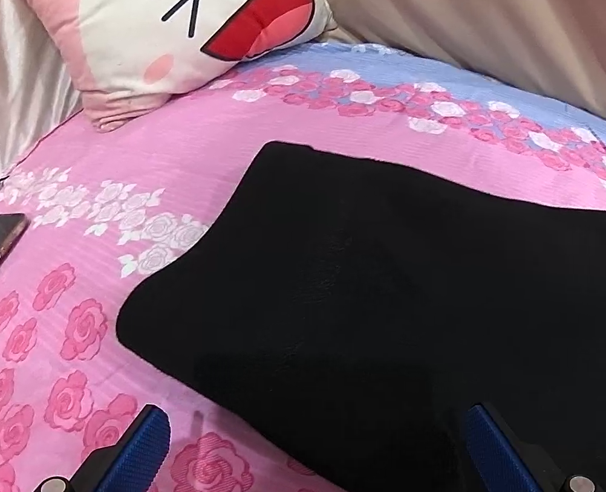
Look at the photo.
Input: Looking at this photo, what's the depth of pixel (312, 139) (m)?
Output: 0.31
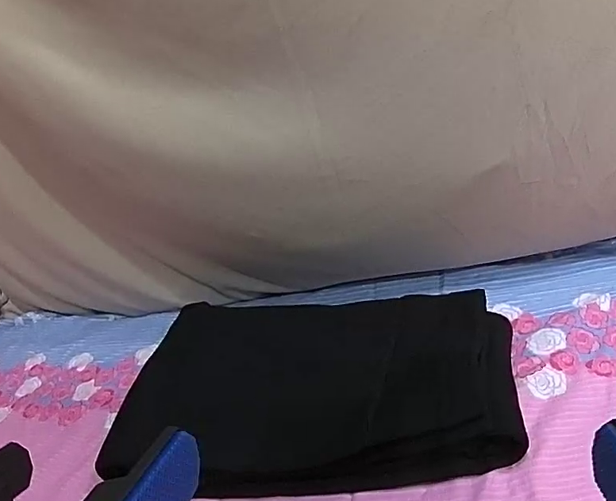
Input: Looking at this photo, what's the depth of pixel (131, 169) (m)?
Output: 0.44
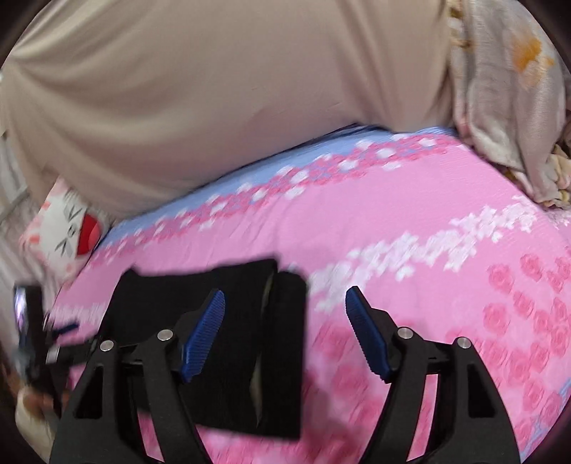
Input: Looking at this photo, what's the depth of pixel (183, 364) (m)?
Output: 0.06
